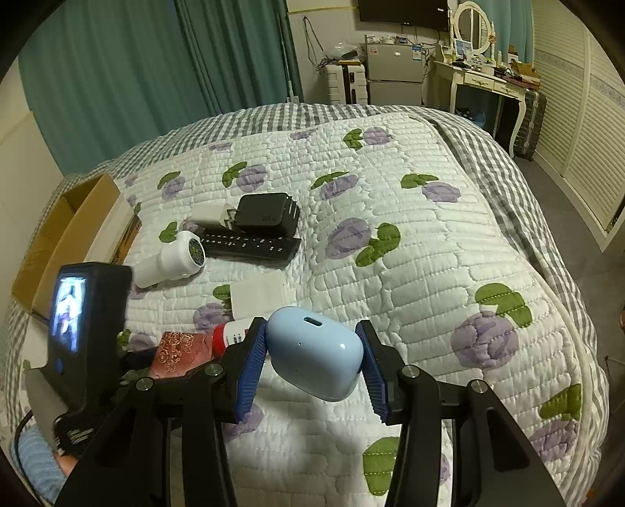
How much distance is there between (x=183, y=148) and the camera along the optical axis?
389mm

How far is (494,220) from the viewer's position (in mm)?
195

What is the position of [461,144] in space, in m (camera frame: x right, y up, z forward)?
(0.218, 0.172, 0.271)

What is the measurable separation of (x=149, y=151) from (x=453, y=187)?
0.648 meters

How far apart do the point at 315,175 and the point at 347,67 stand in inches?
59.34

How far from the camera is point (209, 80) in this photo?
1.596 metres

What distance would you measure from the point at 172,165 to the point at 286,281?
33.1 cm

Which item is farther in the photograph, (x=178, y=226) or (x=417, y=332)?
(x=178, y=226)

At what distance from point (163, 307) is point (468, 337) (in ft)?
0.970

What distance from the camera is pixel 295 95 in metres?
1.780

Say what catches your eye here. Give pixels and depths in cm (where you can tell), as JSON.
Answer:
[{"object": "dressing table", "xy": [484, 84]}, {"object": "bed", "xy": [410, 250], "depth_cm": 18.2}, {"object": "cardboard box", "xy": [66, 234]}, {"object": "blue earbud case", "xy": [315, 353], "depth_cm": 9.2}]

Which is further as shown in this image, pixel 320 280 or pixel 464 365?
pixel 320 280

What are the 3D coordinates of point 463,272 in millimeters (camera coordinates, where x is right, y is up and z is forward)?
(112, -8, 153)

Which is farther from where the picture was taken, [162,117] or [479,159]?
[162,117]

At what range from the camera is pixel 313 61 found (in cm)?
147.3

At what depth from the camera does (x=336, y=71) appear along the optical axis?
4.073ft

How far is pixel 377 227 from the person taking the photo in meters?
0.209

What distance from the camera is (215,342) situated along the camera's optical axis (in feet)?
0.602
